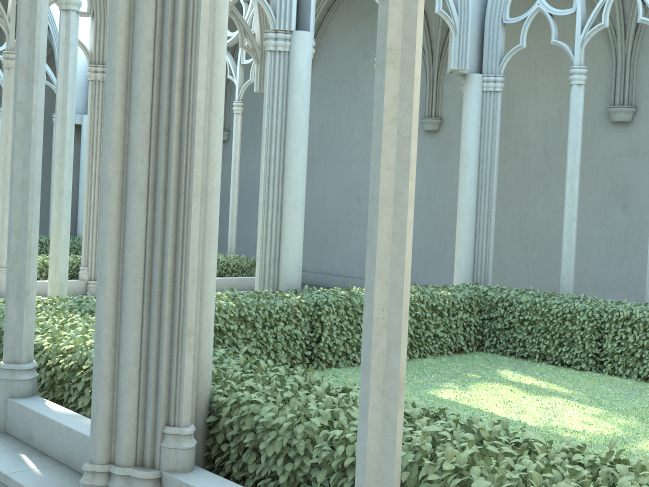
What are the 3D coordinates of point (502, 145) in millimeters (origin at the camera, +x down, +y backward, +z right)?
(-2031, -18383, 3686)

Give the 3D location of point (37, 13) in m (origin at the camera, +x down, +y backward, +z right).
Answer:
(-1.49, -5.70, -1.86)

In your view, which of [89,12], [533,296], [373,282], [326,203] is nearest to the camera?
[373,282]

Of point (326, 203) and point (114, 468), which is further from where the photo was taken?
point (326, 203)

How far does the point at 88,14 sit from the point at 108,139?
10.6m

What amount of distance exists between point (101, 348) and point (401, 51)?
216cm

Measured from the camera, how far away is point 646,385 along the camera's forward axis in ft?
33.7

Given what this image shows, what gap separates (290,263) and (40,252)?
41.2ft

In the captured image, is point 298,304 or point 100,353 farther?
point 298,304

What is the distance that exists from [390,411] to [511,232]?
50.3ft

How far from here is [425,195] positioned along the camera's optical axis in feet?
65.4

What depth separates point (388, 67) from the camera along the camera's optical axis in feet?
10.7

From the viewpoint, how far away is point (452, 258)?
19.3 meters

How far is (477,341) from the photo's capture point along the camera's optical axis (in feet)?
39.6

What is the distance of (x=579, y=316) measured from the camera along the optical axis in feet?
36.1

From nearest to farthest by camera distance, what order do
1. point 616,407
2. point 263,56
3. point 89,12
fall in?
point 616,407, point 89,12, point 263,56

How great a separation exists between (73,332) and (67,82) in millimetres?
3498

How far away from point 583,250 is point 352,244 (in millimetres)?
6333

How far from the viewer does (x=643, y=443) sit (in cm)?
746

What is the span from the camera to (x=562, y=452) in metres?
3.90

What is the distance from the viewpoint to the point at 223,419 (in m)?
4.65

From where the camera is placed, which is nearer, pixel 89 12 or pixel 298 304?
pixel 298 304

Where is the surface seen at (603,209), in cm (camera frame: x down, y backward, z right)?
(-64, -1666, 522)
